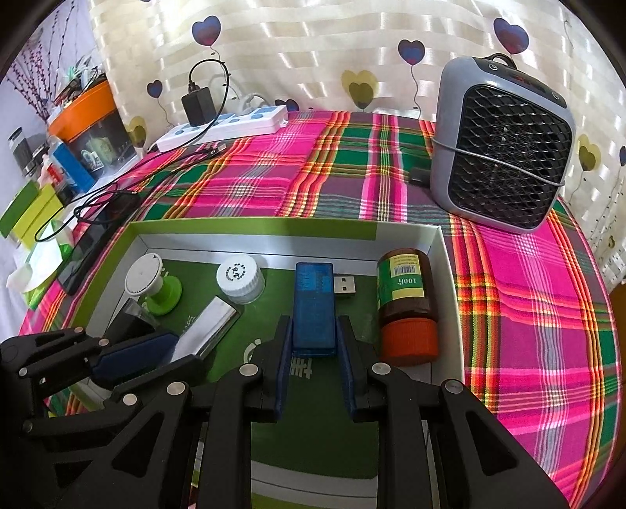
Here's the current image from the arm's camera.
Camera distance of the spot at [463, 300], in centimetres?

Close to 13.1 centimetres.

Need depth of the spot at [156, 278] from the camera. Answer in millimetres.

128 millimetres, roughly.

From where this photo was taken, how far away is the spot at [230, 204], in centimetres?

About 21.5 centimetres.

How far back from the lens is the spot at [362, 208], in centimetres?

19.0 centimetres from the camera.

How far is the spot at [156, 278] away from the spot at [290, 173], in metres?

Approximately 0.166 metres.

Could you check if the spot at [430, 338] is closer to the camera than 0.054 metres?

no

